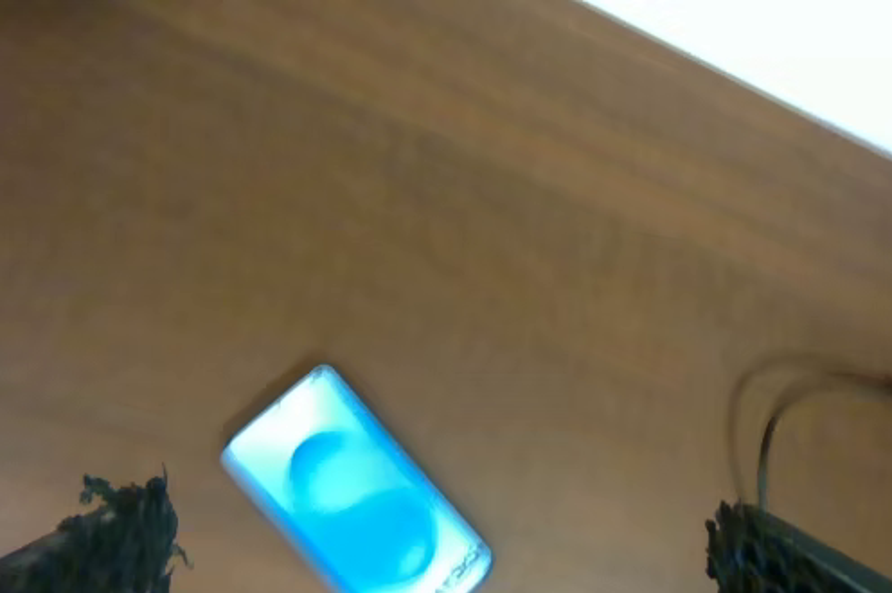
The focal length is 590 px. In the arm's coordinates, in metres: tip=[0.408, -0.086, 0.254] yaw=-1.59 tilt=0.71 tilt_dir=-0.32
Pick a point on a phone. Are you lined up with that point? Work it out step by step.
Phone: at (315, 460)
Spot straight below the gripper: (343, 473)
Gap right in the picture ~ -0.016 m
Gap up in the picture ~ 0.007 m
Picture right, in the arm's axes = (cos(yaw), sin(yaw)) = (cos(-1.59), sin(-1.59)) = (-0.019, -1.000)
Picture up, in the arm's axes = (-sin(yaw), cos(yaw)) = (1.000, -0.019)
Move = gap right * picture right + gap up * picture up = -0.016 * (-0.019, -1.000) + 0.007 * (1.000, -0.019) = (0.007, 0.016) m
New position = tip + move = (0.408, -0.086) + (0.007, 0.016) = (0.415, -0.070) m
Length of the move = sqrt(0.007**2 + 0.016**2) = 0.017 m
Lined up (within 0.02 m)? 0.017 < 0.02, so yes
